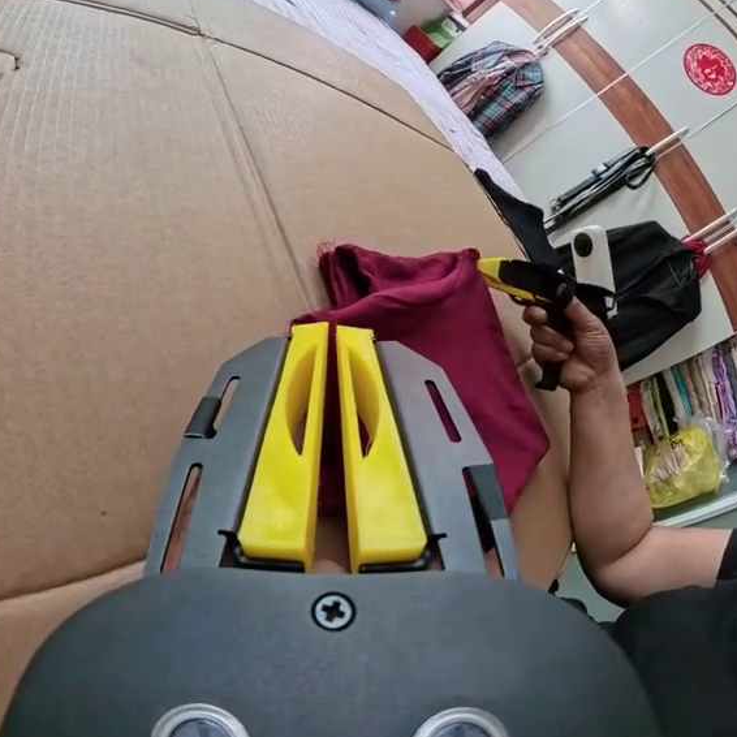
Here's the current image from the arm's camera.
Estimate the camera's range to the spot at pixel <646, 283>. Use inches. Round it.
72 in
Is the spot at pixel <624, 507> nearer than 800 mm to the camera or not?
yep
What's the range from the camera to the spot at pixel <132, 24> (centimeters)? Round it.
26 cm
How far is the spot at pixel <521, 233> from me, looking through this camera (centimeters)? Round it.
115 cm
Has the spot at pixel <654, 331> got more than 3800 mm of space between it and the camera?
nope
